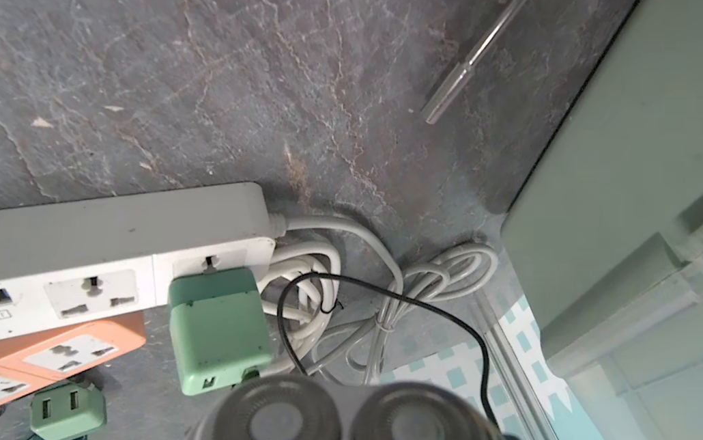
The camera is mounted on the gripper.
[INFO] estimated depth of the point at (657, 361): 27.4 cm
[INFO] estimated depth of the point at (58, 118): 15.9 cm
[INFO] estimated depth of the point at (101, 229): 19.2 cm
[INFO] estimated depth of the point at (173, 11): 14.4 cm
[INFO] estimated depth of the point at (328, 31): 17.3 cm
